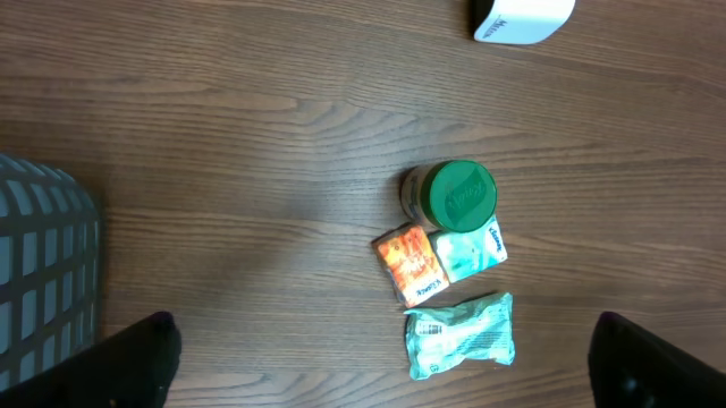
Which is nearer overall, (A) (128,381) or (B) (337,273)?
(A) (128,381)

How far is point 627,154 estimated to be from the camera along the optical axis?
46.1 cm

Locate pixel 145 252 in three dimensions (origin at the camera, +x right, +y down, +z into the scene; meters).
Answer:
(-0.210, 0.045, 0.352)

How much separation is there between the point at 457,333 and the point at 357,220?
161mm

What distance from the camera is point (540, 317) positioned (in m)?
0.446

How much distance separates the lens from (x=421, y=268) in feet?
1.232

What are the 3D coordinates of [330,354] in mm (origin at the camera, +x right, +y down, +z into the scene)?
(-36, 160, 395)

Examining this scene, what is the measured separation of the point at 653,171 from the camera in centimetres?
47.0

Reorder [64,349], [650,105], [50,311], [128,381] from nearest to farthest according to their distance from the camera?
[128,381] < [50,311] < [64,349] < [650,105]

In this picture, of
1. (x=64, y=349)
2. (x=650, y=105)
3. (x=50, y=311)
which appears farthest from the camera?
(x=650, y=105)

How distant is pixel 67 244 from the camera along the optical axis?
0.834ft

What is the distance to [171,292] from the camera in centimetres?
35.9

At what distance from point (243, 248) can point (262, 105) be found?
14.5 centimetres

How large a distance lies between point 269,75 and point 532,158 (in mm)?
309

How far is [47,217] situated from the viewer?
22.9 cm

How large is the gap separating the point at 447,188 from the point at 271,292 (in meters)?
0.206

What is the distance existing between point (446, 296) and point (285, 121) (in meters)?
0.260

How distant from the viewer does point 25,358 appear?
0.211 meters

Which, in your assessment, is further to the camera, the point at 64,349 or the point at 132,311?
the point at 132,311

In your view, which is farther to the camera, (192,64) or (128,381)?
(192,64)

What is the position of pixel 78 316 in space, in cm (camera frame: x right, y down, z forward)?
(-21.9, 8.6, 28.0)

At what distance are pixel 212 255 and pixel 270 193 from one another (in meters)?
0.084

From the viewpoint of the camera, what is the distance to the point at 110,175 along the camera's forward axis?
34.3 cm
